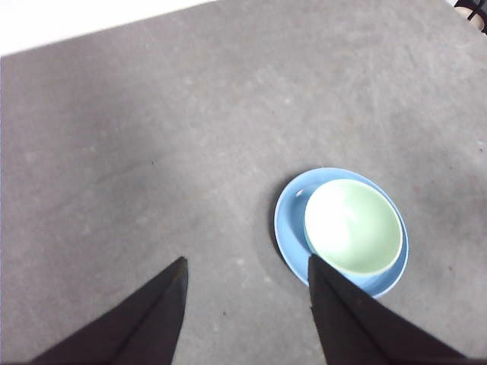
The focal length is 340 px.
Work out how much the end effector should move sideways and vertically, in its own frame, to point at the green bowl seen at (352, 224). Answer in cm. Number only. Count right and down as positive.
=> (15.6, 17.2)
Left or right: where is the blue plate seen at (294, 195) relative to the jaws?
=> right
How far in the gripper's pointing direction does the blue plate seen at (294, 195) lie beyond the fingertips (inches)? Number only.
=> 14.8
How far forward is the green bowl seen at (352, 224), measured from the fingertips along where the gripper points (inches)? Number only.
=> 14.4
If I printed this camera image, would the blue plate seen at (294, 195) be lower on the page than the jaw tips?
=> no
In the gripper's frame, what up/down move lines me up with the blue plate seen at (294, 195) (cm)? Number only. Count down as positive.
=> 12.9
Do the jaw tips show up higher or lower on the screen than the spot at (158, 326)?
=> higher
